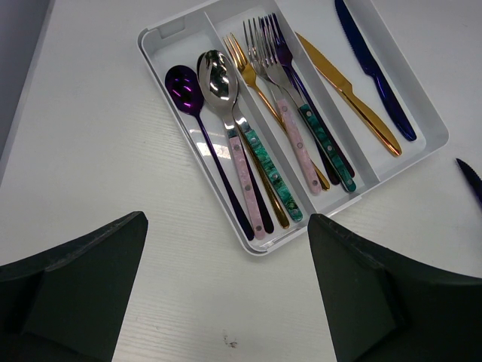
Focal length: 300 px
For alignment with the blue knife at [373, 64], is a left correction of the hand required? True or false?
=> false
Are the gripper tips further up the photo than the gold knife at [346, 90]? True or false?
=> false
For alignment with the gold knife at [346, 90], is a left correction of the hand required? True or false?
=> false
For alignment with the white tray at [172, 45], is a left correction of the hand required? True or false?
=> true
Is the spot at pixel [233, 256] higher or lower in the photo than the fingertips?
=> lower
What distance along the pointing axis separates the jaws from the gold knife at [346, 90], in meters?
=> 0.235 meters
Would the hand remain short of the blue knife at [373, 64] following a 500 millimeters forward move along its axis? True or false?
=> false
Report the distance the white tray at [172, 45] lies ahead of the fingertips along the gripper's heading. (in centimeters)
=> 26.5 centimeters
